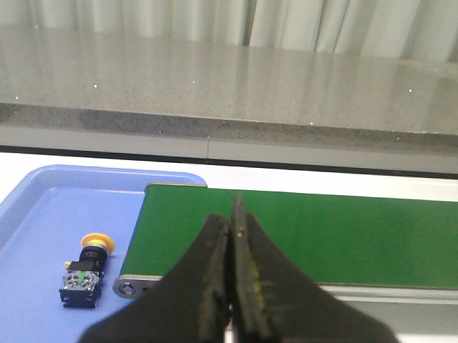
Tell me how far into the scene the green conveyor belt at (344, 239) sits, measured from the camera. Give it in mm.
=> 394 millimeters.
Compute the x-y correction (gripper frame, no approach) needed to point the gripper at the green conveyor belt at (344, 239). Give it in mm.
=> Right: 132 millimeters and down: 152 millimeters.
